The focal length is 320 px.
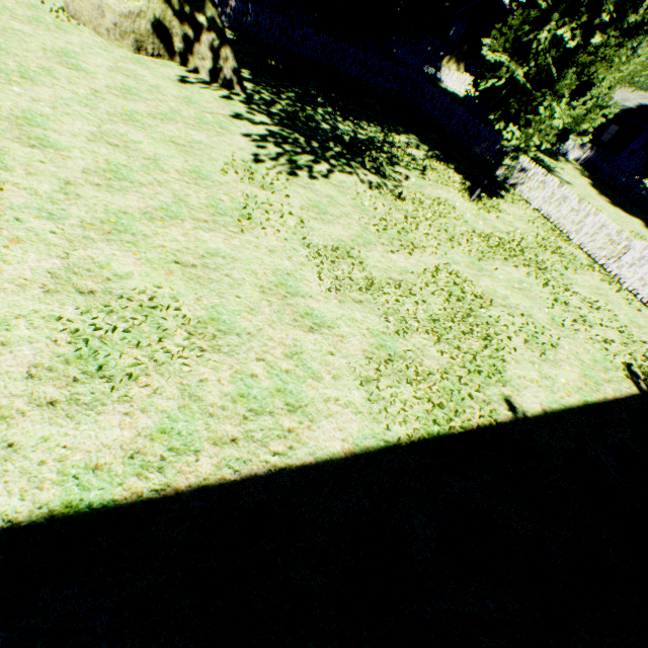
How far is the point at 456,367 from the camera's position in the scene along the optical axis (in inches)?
221

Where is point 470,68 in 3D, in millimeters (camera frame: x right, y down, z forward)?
(25584, -44705, 56656)

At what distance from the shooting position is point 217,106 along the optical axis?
940 cm

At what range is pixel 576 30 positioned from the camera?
8164mm

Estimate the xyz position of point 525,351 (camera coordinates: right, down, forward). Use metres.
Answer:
(4.15, 0.57, 6.66)

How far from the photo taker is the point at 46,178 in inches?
201

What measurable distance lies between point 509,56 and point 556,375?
350 inches

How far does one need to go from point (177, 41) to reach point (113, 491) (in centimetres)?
1280

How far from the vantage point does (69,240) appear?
176 inches

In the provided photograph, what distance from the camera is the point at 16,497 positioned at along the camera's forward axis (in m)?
2.64

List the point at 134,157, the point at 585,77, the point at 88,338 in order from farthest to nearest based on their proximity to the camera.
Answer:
the point at 585,77 → the point at 134,157 → the point at 88,338

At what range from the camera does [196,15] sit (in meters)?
9.66

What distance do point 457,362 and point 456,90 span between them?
42.0 m

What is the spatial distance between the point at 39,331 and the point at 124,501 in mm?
2124

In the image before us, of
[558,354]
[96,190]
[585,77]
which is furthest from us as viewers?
[585,77]

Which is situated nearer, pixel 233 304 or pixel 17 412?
pixel 17 412

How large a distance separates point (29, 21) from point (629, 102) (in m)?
47.7

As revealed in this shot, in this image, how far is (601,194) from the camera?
2366 cm

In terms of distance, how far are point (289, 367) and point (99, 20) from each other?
12.2m

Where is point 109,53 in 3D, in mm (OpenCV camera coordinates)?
(-6078, -7687, 9195)

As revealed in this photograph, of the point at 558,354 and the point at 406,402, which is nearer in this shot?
the point at 406,402

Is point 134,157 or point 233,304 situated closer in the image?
point 233,304

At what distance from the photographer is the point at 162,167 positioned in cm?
641
